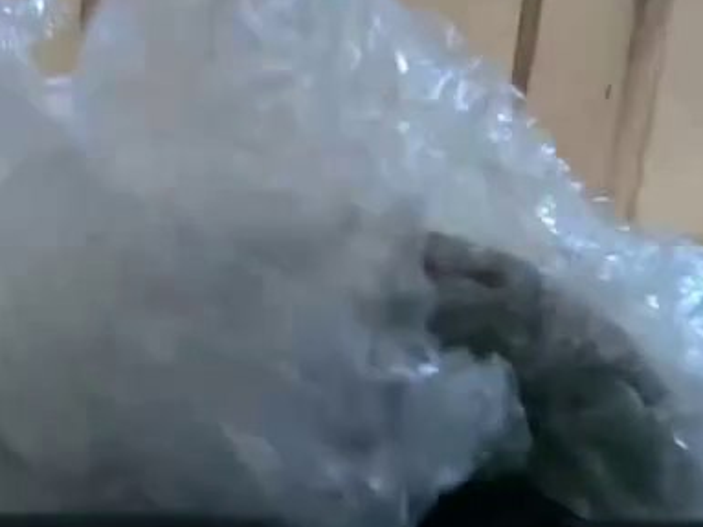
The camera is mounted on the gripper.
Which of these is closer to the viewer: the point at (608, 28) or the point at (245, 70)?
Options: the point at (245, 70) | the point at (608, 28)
the point at (245, 70)
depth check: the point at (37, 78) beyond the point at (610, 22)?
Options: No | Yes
No
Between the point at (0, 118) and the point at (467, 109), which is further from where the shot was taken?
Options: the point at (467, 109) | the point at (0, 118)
the point at (467, 109)
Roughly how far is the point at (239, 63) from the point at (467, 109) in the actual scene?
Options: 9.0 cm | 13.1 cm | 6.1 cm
6.1 cm
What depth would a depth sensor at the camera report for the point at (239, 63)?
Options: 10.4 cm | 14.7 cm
14.7 cm
